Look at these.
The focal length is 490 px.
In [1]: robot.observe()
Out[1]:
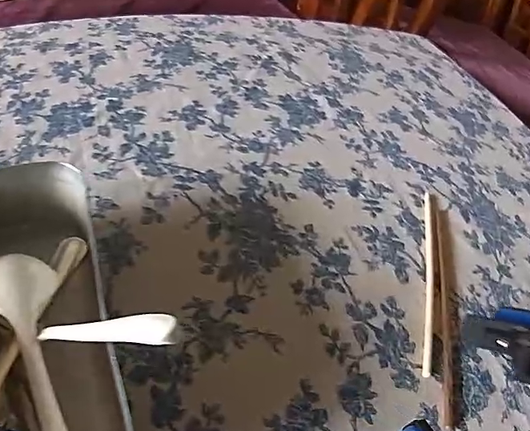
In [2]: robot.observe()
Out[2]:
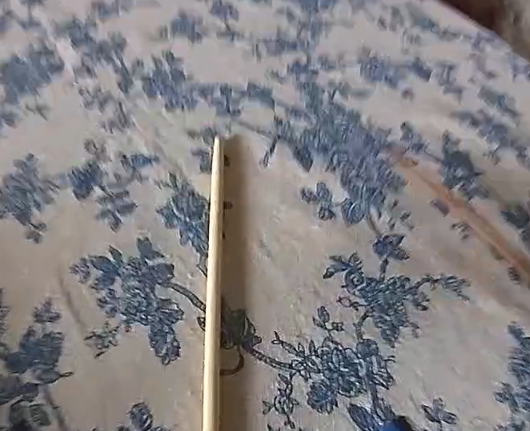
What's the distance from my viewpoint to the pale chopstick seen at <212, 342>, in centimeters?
17.2 cm

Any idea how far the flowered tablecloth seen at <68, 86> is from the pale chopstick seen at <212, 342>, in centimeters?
19.7 cm

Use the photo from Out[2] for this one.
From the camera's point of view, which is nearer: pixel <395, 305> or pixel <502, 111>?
Pixel <395, 305>

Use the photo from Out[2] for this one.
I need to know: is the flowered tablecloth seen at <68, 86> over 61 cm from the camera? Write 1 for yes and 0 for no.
0

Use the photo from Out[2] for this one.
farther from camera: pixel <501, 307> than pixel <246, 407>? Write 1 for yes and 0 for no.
1

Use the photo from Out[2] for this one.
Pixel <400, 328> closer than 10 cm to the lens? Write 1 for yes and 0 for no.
0

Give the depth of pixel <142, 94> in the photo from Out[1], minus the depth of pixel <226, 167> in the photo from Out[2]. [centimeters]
23.8 cm

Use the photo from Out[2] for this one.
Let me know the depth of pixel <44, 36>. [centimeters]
33.0 cm

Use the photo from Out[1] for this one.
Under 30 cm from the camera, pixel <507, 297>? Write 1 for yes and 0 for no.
0

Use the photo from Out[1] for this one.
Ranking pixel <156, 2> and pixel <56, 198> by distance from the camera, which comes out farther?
Pixel <156, 2>

